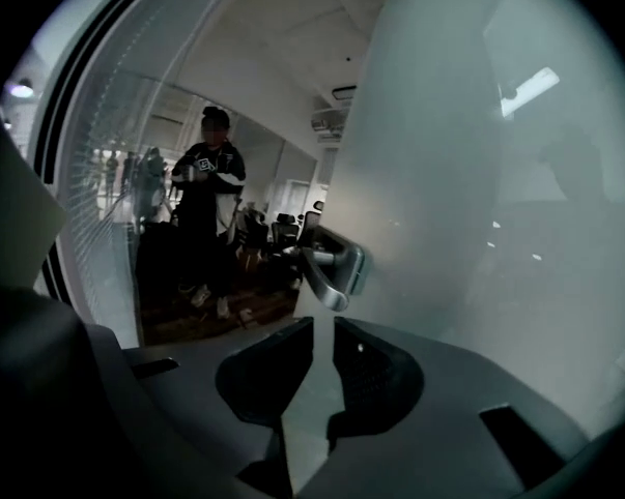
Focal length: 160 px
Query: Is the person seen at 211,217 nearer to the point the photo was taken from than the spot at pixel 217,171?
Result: No.
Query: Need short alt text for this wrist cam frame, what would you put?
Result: Gripper facing a frosted glass office door
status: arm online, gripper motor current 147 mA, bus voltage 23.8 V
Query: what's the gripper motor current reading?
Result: 147 mA
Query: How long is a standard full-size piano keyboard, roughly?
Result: A standard 88-key piano keyboard is about 1.2 meters long.
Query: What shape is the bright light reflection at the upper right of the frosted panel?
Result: It's a slanted, elongated strip, roughly rectangular.
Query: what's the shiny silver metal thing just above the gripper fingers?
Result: A door handle
